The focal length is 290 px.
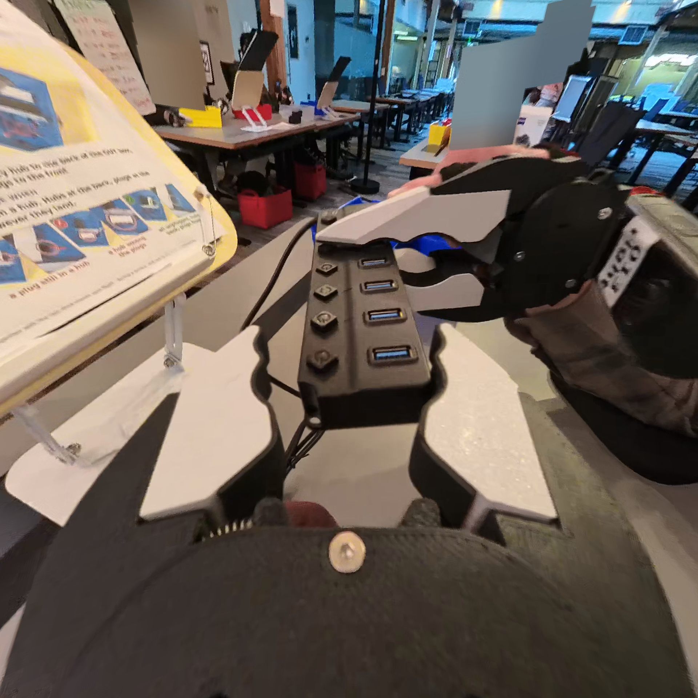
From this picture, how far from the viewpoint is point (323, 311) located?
12.0 centimetres

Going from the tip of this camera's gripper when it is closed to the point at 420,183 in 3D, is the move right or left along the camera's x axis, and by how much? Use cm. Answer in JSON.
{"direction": "right", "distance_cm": 4.6}

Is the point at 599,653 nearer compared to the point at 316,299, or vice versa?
the point at 599,653

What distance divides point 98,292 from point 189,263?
69mm

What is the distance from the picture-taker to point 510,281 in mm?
175

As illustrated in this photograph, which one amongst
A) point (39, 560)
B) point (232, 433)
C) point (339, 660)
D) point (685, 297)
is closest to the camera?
point (339, 660)

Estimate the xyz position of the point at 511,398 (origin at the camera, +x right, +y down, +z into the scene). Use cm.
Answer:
(4.7, 1.4, 8.4)

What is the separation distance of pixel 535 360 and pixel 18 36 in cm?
65.6

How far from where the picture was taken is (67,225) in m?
0.213

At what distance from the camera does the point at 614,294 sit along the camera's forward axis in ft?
0.491

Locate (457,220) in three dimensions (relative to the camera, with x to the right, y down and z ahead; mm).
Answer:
(57, -68, 155)

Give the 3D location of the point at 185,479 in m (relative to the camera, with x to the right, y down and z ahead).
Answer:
(-0.036, 0.029, 0.064)

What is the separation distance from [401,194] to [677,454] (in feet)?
1.405

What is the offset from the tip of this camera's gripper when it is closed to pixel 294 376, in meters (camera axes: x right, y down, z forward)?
(-0.075, 0.048, 0.259)

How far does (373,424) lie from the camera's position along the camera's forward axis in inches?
3.93

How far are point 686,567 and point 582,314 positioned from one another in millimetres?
252

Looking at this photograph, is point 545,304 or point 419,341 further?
point 545,304

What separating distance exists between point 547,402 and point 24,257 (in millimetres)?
541

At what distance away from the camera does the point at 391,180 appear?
163.97 inches

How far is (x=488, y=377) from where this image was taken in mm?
93

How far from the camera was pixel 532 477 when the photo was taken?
0.211 feet

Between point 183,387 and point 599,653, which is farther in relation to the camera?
point 183,387

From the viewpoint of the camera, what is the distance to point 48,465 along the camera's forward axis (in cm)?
29.3

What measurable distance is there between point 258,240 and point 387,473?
101.43 inches

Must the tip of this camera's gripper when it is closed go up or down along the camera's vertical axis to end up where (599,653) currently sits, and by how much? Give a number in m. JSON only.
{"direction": "down", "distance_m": 0.051}

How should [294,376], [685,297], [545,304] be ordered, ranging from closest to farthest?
[685,297] < [545,304] < [294,376]

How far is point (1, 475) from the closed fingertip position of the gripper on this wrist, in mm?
395
